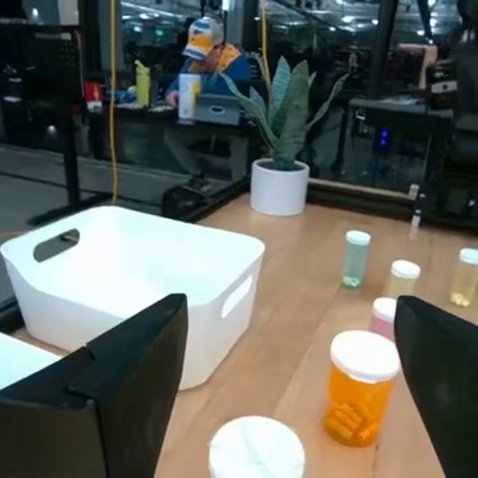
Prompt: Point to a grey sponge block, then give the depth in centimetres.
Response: I don't see any grey sponge block in this image.

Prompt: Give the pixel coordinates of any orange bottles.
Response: (x=359, y=385)

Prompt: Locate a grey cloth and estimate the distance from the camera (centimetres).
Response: I can't see the grey cloth here.

